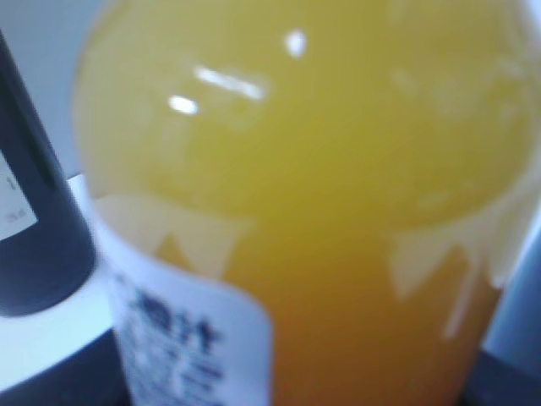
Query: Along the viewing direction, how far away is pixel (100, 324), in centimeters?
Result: I'd estimate 19.9 cm.
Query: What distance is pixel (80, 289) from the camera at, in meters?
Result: Around 0.218 m.
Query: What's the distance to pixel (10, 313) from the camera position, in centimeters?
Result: Maybe 20.5 cm.
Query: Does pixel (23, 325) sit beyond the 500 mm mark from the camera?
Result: No.
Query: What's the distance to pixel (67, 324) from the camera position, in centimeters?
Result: Approximately 20.1 cm.
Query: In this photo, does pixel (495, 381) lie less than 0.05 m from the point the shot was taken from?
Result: No.
